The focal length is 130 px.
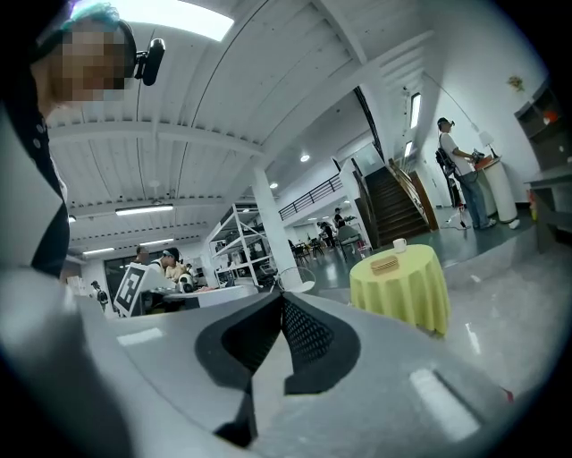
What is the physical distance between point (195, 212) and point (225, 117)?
310.8 centimetres

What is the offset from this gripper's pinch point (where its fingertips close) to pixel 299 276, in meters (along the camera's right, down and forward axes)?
(0.278, 0.807, 2.108)

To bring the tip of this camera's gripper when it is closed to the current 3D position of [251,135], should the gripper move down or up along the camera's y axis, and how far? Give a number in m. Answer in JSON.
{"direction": "up", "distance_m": 1.508}

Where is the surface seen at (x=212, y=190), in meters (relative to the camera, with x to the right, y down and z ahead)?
(-1.713, -0.868, 2.963)

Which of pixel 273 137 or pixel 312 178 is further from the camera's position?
pixel 312 178

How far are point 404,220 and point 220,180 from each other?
4.419m

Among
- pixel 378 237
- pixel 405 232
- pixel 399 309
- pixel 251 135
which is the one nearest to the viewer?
pixel 399 309

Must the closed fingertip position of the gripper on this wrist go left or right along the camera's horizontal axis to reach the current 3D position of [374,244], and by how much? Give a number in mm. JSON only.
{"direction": "right", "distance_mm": 2090}

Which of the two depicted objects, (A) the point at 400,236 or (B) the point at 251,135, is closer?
(B) the point at 251,135

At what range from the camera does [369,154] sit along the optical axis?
6.344 metres

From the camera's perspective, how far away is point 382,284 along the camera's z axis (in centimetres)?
58.9

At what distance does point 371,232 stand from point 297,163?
247.32 inches

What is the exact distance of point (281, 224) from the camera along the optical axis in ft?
7.842

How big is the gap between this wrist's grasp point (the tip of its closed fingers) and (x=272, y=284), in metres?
2.216

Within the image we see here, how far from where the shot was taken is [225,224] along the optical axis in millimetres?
2427

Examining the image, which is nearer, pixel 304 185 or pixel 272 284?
pixel 272 284

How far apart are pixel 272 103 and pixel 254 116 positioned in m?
0.310

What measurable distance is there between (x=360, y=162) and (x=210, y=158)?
7720 mm

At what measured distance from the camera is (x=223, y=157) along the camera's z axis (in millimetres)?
2149

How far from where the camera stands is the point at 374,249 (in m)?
2.774

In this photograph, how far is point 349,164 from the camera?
16.853ft

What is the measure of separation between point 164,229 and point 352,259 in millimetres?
5725

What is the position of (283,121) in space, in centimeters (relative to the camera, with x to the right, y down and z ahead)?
(-0.2, -162.5, 178.4)

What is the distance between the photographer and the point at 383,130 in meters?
2.313

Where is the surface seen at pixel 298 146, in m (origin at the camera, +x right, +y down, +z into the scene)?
(0.774, -4.130, 6.361)

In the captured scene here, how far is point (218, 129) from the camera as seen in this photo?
1.557 meters

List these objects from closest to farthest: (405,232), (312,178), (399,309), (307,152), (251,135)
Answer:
1. (399,309)
2. (251,135)
3. (405,232)
4. (307,152)
5. (312,178)
